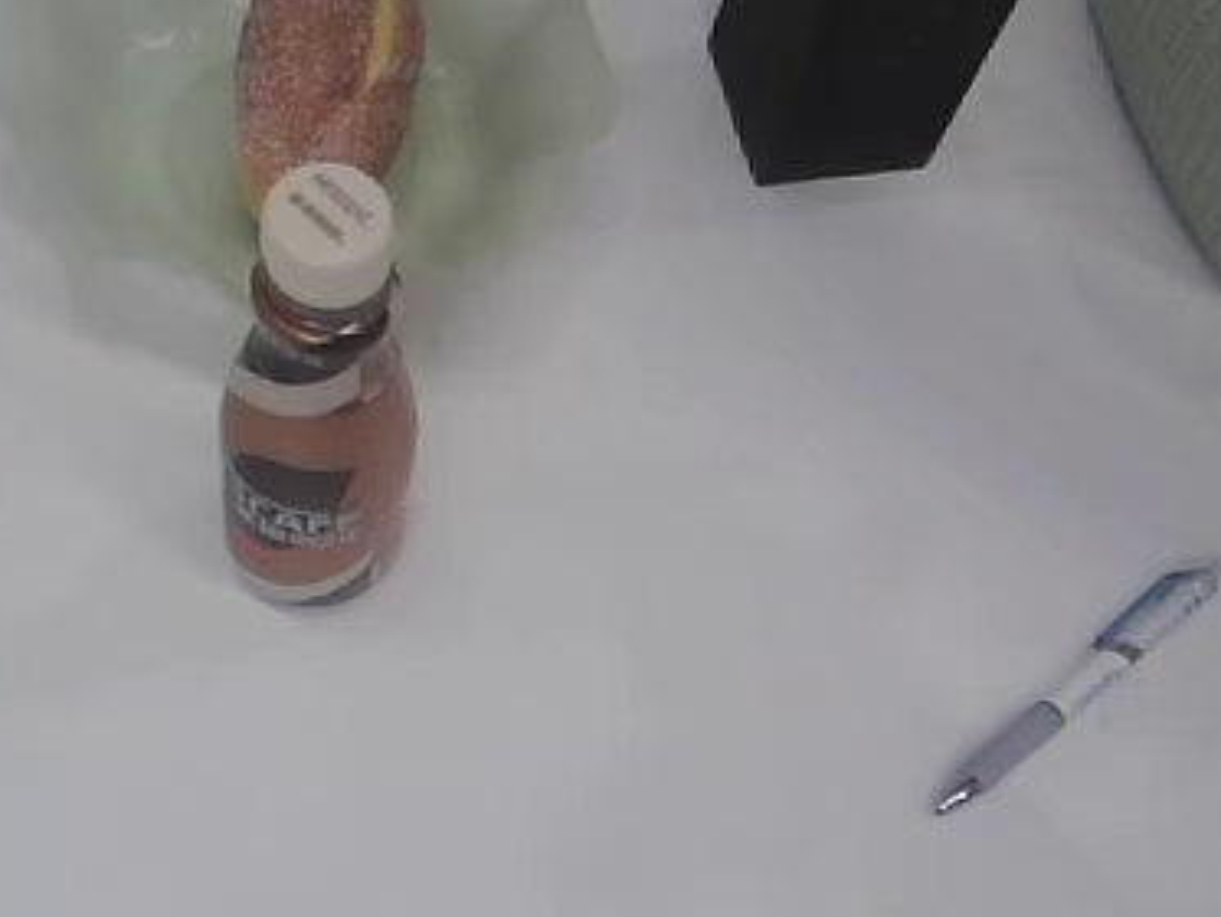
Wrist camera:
Before I pick it up, is the bottle at pixel 322,420 wider than 20 mm? Return JSON.
Answer: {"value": true}
Depth of the bottle at pixel 322,420 from the viewer (mm)? Return JSON.
Answer: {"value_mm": 431}
